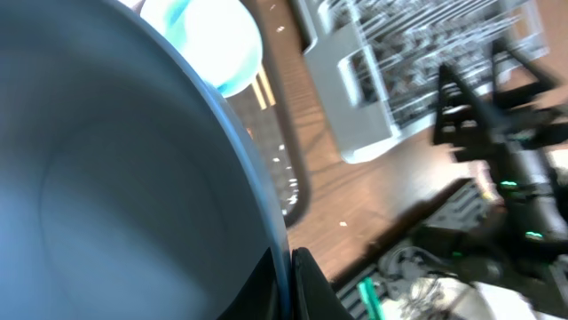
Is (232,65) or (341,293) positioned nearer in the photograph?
(232,65)

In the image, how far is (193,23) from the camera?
241 mm

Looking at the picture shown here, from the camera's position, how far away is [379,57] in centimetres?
46.1

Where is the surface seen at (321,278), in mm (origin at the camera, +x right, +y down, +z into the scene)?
(9, 29, 71)

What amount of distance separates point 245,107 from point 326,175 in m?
0.144

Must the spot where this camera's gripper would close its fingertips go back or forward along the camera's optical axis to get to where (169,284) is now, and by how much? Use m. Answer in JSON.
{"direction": "forward", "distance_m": 0.033}

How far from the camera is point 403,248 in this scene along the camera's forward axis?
0.422m

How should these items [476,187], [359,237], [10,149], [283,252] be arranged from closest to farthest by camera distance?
[283,252] → [10,149] → [359,237] → [476,187]

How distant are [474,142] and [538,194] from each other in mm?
80

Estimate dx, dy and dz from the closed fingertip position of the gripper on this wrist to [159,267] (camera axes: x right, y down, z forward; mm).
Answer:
(-56, 14, 33)

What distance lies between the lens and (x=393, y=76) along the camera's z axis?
473 millimetres

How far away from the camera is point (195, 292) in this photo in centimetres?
12.5

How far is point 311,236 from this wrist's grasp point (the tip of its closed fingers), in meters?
0.293

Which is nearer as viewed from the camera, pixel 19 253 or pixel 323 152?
pixel 19 253

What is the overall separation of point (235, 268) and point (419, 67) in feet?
1.676

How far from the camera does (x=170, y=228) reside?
0.123 meters

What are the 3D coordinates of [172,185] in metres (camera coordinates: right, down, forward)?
(-0.047, 0.010, 0.118)

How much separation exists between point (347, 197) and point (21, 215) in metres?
0.354

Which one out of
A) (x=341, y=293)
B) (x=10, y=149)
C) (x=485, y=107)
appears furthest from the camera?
(x=341, y=293)

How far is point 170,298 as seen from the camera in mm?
129

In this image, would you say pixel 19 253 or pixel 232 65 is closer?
pixel 19 253

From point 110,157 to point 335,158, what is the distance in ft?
1.060

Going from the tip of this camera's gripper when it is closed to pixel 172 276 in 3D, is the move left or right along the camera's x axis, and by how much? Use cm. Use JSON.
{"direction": "left", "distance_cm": 5.0}

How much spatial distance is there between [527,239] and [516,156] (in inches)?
3.90

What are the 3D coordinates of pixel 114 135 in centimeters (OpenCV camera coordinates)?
(-7.3, -1.1, 12.1)

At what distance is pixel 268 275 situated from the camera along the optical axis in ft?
0.236

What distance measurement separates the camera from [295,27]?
396mm
